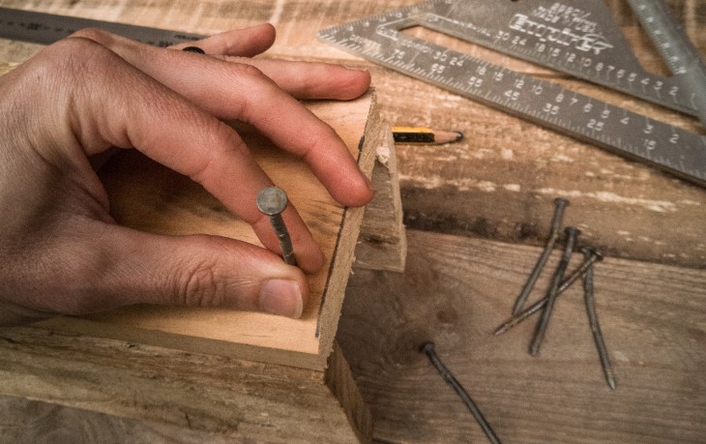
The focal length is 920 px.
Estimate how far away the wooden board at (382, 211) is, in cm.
44.2
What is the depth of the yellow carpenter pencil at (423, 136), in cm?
48.4
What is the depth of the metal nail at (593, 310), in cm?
44.0
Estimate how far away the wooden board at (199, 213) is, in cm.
36.9
